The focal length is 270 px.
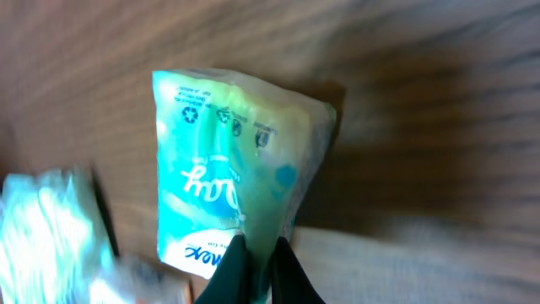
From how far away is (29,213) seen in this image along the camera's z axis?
0.501ft

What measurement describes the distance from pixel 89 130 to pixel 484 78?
0.172 meters

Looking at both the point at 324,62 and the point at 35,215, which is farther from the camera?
the point at 35,215

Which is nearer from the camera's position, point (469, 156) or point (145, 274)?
point (469, 156)

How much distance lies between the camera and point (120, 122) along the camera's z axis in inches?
5.33

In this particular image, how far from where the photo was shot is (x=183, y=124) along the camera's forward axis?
83mm

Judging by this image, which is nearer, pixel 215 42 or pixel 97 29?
pixel 215 42

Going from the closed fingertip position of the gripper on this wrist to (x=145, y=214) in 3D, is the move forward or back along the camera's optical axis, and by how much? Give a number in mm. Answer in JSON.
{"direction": "forward", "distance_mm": 50}

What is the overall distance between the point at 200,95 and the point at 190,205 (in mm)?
37

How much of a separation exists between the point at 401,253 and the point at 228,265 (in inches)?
2.42

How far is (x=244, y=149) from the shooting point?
0.072 metres

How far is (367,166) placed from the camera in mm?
90

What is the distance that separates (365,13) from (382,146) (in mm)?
40

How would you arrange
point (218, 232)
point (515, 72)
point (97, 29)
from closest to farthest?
point (515, 72)
point (218, 232)
point (97, 29)

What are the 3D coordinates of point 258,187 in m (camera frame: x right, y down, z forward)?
(-0.002, 0.010, 0.073)

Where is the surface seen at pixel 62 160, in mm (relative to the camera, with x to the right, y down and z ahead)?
(-125, 6, 165)

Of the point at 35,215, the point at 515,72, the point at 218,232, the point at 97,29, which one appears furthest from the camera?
the point at 35,215

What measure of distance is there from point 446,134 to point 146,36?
11.8 cm

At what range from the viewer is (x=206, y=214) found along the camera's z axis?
0.090 m

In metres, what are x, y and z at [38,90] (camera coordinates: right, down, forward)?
(-0.133, -0.035, 0.158)

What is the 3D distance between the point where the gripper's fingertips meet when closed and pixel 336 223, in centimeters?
2.7

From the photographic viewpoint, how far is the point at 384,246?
0.095 m

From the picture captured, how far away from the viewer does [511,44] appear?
6.8 cm

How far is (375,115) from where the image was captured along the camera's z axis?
0.085m

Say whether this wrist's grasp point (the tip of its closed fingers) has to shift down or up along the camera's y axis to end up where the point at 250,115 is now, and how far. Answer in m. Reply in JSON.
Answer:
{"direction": "up", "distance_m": 0.044}

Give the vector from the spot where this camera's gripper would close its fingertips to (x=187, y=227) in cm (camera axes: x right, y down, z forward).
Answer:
(-2.7, -0.9, -0.2)
